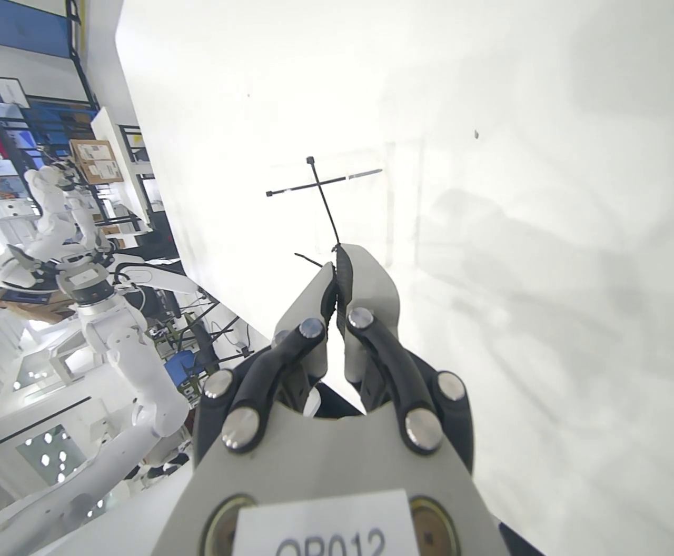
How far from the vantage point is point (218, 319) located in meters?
3.193

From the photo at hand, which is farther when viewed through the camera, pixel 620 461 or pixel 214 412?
pixel 620 461

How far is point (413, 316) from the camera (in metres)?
0.195

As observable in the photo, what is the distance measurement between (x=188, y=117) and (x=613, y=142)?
494 millimetres

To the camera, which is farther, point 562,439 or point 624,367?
point 562,439

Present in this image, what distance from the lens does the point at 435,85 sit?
0.449ft

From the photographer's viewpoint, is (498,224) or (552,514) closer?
(498,224)

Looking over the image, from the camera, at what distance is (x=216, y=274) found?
20.70 inches

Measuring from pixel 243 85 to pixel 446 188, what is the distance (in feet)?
0.828

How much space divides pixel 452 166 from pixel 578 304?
9.9 cm

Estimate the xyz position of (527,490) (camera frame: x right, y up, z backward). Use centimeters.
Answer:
(13.4, -16.3, -17.0)

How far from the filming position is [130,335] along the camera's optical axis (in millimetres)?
535

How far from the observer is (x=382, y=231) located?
19.2 centimetres

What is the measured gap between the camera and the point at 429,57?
13.5cm

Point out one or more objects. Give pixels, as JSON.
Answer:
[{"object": "black zip tie", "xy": [326, 203]}]

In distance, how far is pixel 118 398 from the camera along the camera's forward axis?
4.227 metres

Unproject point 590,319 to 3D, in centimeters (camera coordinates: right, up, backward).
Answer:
(12.5, -2.8, -12.0)

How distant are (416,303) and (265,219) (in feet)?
0.728
